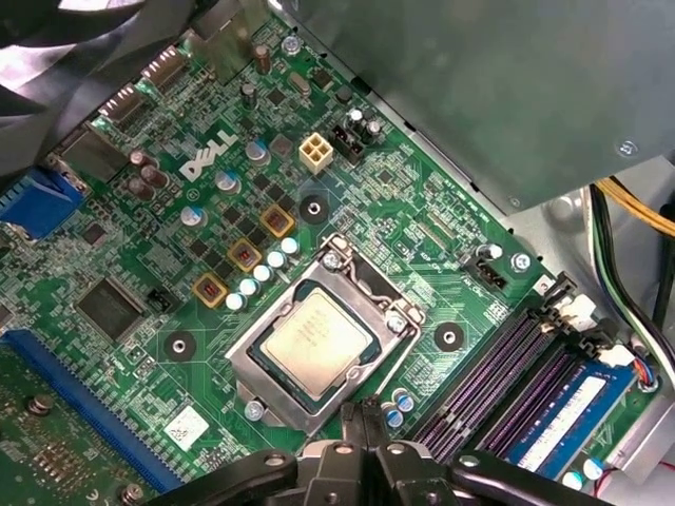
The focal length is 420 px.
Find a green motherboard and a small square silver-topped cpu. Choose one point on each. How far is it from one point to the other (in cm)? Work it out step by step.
Green motherboard: at (408, 218), depth ~ 17.3 cm
Small square silver-topped cpu: at (317, 342), depth ~ 15.9 cm
Gap in the image plane ~ 6.1 cm
Depth gap = 17.3 - 15.9 = 1.4 cm
Straight-line distance = sqrt(gap in the image plane**2 + depth gap**2) = sqrt(6.1**2 + 1.4**2) = 6.3 cm
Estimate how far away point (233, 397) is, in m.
0.16
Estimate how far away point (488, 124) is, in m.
0.15
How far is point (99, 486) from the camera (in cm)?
12.4
